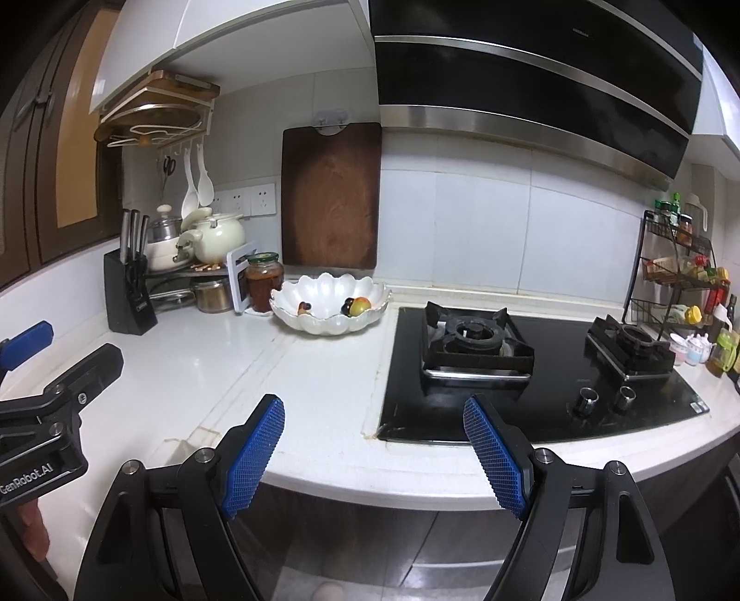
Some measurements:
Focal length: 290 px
**Estimate the camera's range to the spot at (205, 392).
a: 40.9 centimeters
b: 76.7 centimeters**
a

**Say the depth of the spot at (267, 161).
a: 101.8 centimeters
b: 67.7 centimeters
c: 45.0 centimeters**
b

**I need to know which of the spot at (253, 306) and the spot at (469, 169) is farther from the camera.
a: the spot at (469, 169)
b: the spot at (253, 306)**
b

**Tell which is farther away: the spot at (282, 179) or the spot at (493, 457).
a: the spot at (282, 179)
b: the spot at (493, 457)**
a

**I'm checking: the spot at (167, 287) further than 140 centimeters from the camera?
a: Yes
b: No**
b

**I'd like to know the distance between the spot at (267, 161) and the spot at (282, 179).
a: 9.1 centimeters
b: 15.5 centimeters**
a

**Based on this photo, what's the distance between the spot at (253, 306) and the spot at (469, 169)?
a: 40.6 centimeters
b: 67.1 centimeters
c: 110.9 centimeters
d: 24.6 centimeters**
b

